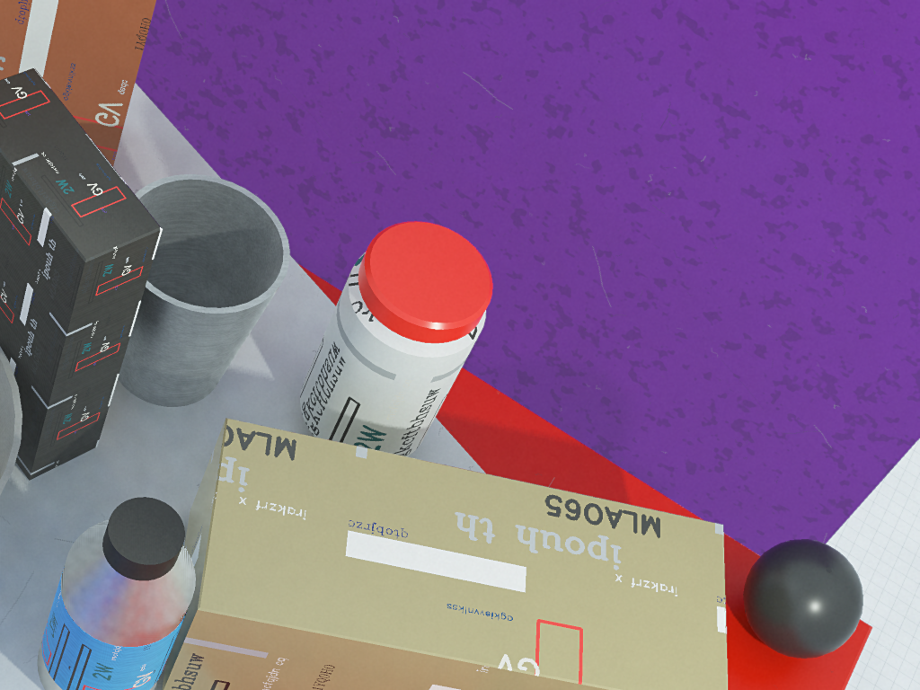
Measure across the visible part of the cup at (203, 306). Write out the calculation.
True size ≈ 10.9 cm
Edge pixels: (195, 402), (216, 178)
Size in the image = sqrt((216 - 195)^2 + (402 - 178)^2) = 225 px
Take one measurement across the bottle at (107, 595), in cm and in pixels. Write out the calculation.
True size ≈ 5.1 cm
Edge pixels: (59, 581), (184, 619)
Size in the image = sqrt((184 - 59)^2 + (619 - 581)^2) = 131 px
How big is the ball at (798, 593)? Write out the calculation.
True size ≈ 5.5 cm
Edge pixels: (760, 556), (845, 640)
Size in the image = sqrt((845 - 760)^2 + (640 - 556)^2) = 120 px
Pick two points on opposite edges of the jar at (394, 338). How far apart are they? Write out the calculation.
True size ≈ 6.3 cm
Edge pixels: (333, 312), (461, 367)
Size in the image = sqrt((461 - 333)^2 + (367 - 312)^2) = 139 px
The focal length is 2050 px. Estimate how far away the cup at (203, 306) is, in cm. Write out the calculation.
Distance = focal length * true size / size in the image = 2050 * 10.9 / 225 = 99.3 cm
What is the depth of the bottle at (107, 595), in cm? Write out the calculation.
Distance = focal length * true size / size in the image = 2050 * 5.1 / 131 = 79.8 cm
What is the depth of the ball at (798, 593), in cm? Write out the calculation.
Distance = focal length * true size / size in the image = 2050 * 5.5 / 120 = 94.0 cm
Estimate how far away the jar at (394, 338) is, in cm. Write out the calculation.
Distance = focal length * true size / size in the image = 2050 * 6.3 / 139 = 92.9 cm
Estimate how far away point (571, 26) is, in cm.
120.7
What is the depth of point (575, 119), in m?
1.254
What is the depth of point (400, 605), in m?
0.848
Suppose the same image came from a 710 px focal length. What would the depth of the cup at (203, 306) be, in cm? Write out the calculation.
Distance = focal length * true size / size in the image = 710 * 10.9 / 225 = 34.4 cm
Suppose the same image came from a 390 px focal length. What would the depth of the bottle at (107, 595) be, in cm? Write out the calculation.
Distance = focal length * true size / size in the image = 390 * 5.1 / 131 = 15.2 cm
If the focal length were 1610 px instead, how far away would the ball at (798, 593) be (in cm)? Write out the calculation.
Distance = focal length * true size / size in the image = 1610 * 5.5 / 120 = 73.8 cm
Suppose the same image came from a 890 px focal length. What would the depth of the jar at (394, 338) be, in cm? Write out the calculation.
Distance = focal length * true size / size in the image = 890 * 6.3 / 139 = 40.3 cm
